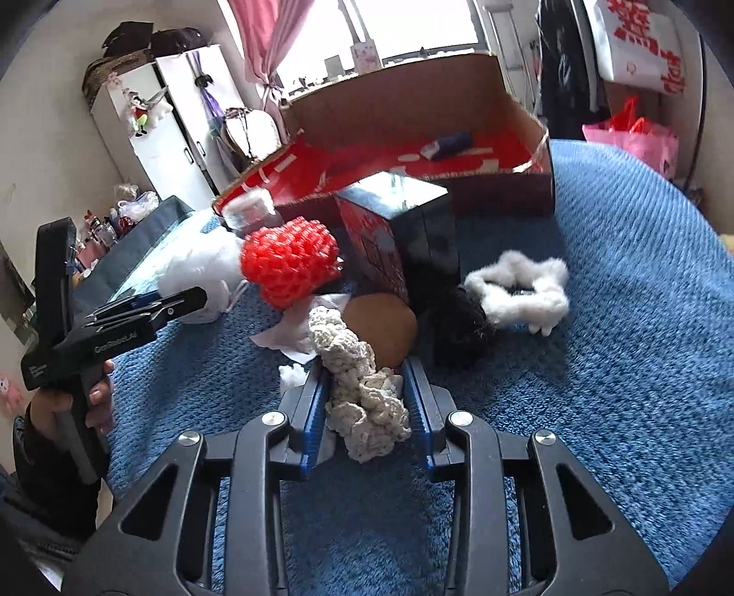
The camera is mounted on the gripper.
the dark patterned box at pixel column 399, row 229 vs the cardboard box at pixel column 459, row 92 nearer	dark patterned box
